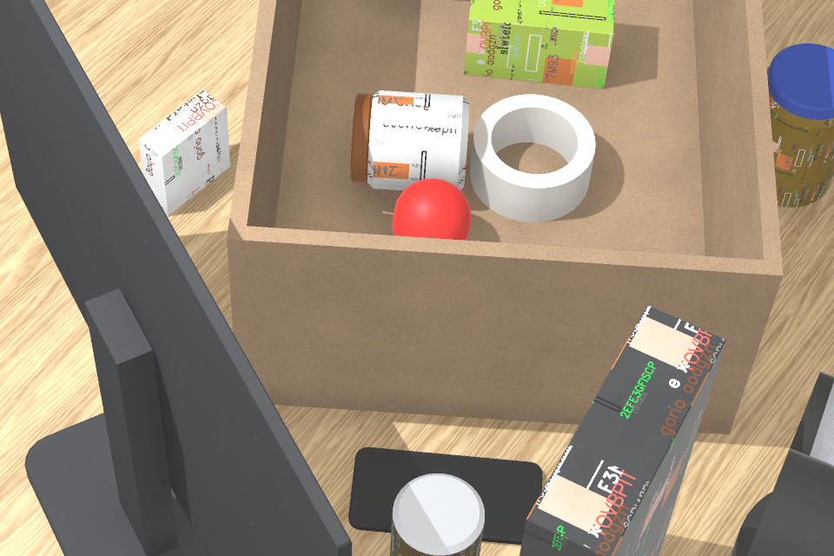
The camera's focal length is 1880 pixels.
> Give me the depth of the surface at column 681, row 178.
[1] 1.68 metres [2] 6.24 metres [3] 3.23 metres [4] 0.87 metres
1
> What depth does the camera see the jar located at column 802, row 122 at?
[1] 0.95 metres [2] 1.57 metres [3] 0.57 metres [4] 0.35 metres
2
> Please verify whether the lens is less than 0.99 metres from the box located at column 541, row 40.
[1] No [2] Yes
1
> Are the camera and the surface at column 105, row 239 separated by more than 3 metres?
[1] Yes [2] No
2
